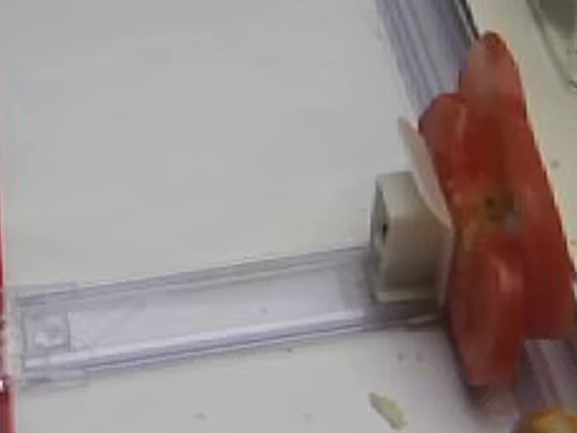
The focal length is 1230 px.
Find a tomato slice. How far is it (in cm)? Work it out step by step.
Position in the image: (485, 300)
Opposite edges: (486, 237), (486, 386)
Size in the image = 386 - 237 = 149 px
True size ≈ 4.2 cm
Distance from the camera = focal length × true size / size in the image = 1230 × 4.2 / 149 = 34.7 cm
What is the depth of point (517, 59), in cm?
46.2
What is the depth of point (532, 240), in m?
0.339
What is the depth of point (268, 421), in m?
0.384
